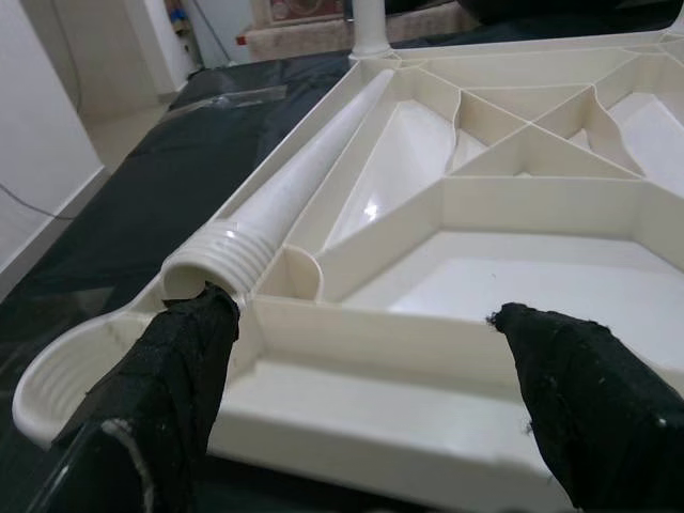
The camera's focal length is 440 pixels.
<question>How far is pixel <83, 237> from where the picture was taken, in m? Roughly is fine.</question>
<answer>0.32 m</answer>
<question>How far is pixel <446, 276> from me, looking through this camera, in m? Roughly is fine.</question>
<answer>0.20 m</answer>
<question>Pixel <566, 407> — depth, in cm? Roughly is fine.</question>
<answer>8 cm</answer>
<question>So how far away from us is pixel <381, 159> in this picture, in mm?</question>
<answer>299 mm</answer>
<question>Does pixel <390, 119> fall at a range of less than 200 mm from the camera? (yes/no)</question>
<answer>no</answer>
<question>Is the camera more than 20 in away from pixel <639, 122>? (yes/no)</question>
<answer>no</answer>
